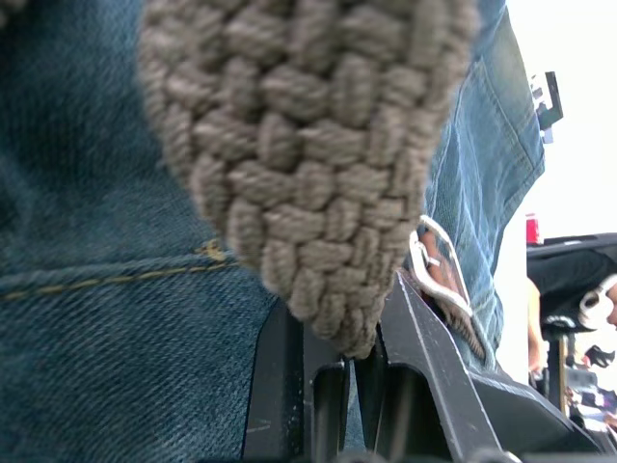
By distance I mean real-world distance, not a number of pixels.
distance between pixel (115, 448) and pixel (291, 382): 44 mm
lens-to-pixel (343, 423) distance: 68 mm
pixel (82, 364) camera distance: 71 mm
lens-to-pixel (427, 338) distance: 66 mm
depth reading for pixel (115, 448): 75 mm
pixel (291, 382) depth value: 60 mm
